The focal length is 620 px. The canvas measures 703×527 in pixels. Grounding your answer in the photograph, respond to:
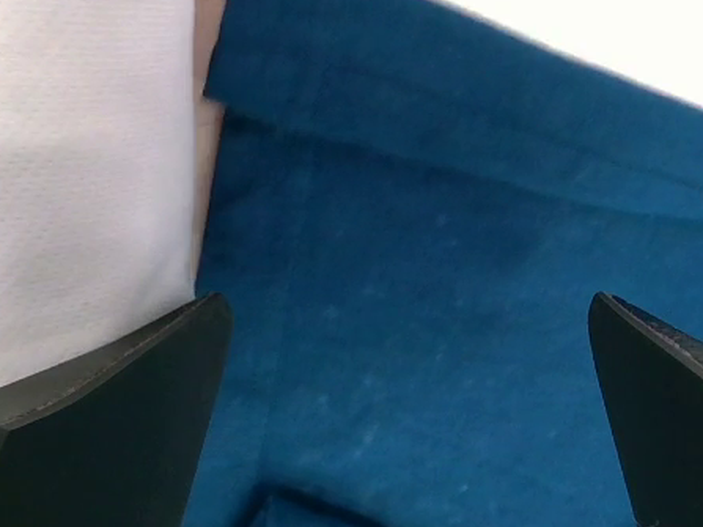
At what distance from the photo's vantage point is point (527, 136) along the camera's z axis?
0.17m

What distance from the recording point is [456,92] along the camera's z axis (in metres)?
0.16

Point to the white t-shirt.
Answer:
(33,134)

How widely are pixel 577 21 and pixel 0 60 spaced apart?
13.4cm

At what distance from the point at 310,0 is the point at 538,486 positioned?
0.548 ft

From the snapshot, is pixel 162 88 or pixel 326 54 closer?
pixel 162 88

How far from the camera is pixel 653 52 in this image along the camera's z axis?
16.2cm

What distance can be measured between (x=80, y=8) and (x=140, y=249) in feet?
0.14

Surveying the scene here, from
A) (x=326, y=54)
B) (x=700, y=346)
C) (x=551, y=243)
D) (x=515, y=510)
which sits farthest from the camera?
(x=515, y=510)

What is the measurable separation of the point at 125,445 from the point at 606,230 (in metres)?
0.14

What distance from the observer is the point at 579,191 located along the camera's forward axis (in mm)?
174

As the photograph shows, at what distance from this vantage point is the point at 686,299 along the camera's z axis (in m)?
0.19

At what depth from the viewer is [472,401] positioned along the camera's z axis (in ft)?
0.64

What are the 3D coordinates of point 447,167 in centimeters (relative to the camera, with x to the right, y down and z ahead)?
(2.7, -2.7, 16.9)

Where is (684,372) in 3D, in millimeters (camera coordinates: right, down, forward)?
(53, 18, 95)

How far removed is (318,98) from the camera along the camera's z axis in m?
0.16

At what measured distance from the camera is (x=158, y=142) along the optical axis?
0.390ft

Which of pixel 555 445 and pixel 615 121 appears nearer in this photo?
pixel 615 121
